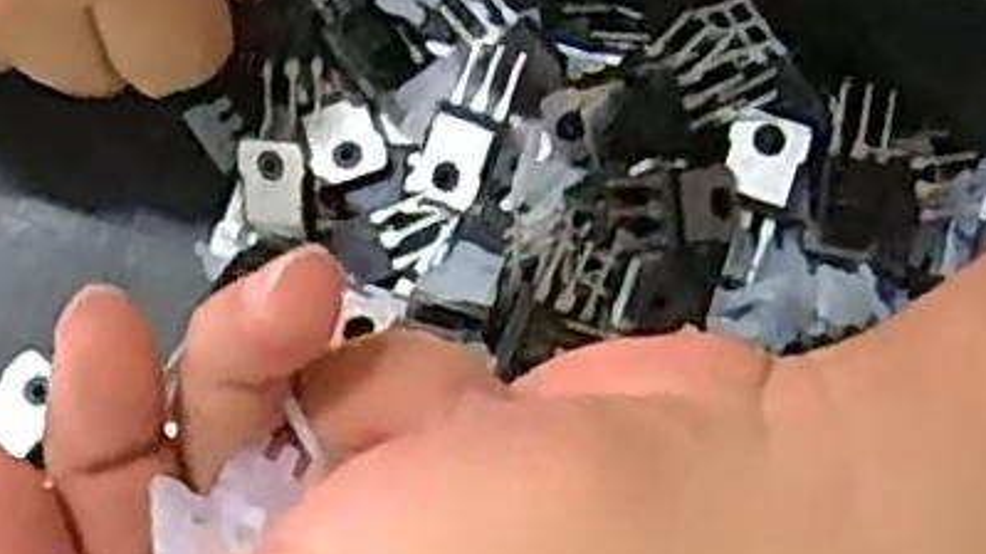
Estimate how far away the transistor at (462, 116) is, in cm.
30.5
